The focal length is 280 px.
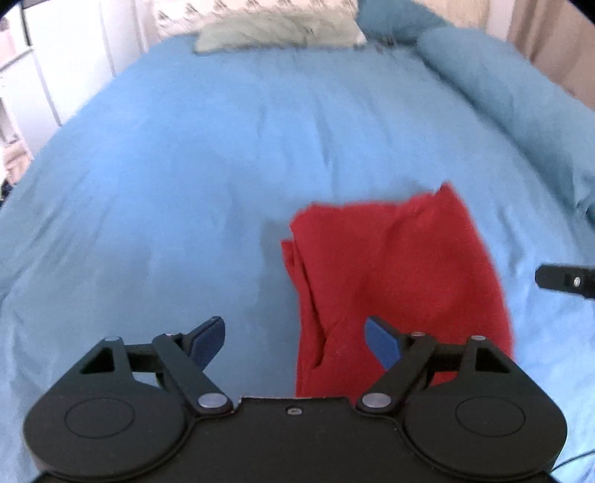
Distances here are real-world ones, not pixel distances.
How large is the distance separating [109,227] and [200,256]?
15.9cm

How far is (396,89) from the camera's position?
1.947ft

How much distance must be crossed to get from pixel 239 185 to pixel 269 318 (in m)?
0.193

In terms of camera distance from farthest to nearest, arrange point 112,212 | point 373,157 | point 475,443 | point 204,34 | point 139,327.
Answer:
point 204,34 → point 373,157 → point 112,212 → point 139,327 → point 475,443

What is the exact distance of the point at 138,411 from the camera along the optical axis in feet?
0.168

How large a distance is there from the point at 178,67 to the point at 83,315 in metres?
0.849

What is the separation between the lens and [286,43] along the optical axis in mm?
819

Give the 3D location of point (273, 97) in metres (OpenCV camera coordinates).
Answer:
(-0.055, -0.351, 0.526)

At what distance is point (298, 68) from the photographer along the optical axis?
2.161ft

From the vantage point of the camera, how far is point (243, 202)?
0.337 m

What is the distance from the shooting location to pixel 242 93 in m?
0.543

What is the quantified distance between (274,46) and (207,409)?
1145 mm

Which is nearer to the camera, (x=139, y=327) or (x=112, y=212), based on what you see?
(x=139, y=327)

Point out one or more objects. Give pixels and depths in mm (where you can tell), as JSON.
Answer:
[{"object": "red garment", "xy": [394, 275]}, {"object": "rolled blue duvet", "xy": [521, 97]}, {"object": "blue bedspread", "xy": [167, 178], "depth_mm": 369}]

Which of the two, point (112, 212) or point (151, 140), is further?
point (151, 140)

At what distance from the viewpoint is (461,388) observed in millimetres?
60

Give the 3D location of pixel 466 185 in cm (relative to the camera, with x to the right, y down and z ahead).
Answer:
(27.1, -11.9, 37.5)

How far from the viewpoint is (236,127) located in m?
0.448
